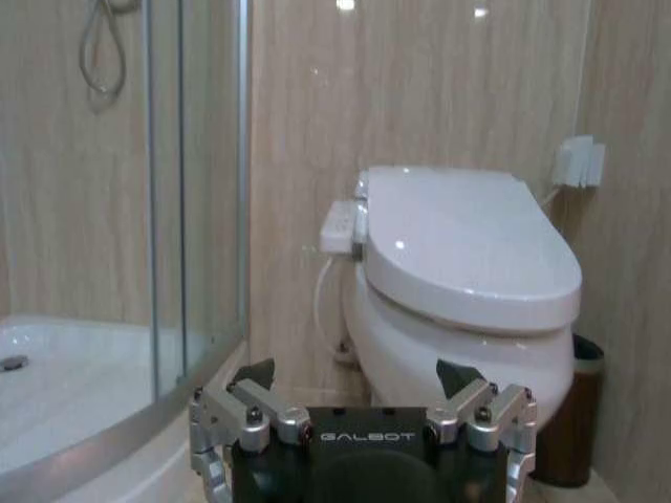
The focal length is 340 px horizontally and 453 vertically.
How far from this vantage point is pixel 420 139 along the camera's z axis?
3.813 feet

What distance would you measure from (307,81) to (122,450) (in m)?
0.94

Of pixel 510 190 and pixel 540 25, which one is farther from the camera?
pixel 540 25

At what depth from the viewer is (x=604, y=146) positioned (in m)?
1.01

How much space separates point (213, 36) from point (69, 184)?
25.84 inches

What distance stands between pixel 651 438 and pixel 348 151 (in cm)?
99.6

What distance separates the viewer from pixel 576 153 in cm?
102.2

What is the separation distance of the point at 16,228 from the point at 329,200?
114.1 cm

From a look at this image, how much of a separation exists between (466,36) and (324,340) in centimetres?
91.1

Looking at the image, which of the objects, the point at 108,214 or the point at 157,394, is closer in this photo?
the point at 157,394

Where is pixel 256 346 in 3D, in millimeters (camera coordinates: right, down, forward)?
(-311, 255, 1253)

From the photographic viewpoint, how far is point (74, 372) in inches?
40.90

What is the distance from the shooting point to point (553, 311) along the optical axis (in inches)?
18.98

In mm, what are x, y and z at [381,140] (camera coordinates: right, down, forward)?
(137, -289, 1166)

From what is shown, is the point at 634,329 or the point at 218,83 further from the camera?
the point at 218,83

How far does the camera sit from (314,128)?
1169mm

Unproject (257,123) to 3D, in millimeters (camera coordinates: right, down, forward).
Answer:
(-288, -338, 1175)

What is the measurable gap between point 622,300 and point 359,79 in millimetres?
908

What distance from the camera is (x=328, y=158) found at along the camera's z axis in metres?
1.18

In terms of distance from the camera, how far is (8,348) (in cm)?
111.2

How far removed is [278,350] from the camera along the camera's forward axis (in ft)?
4.08
